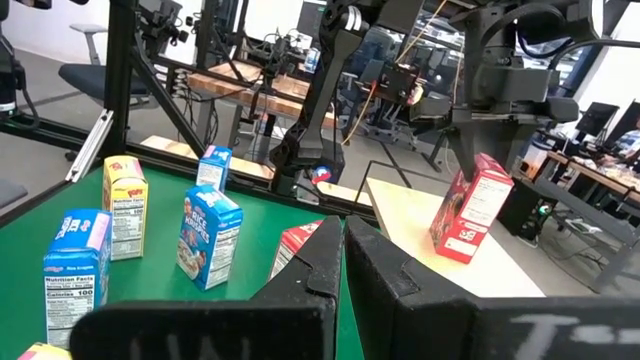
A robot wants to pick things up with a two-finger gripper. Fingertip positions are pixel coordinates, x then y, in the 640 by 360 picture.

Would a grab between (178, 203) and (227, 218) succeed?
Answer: No

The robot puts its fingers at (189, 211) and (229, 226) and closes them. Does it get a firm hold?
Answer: No

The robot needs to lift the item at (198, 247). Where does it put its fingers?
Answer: [[177, 207], [241, 230]]

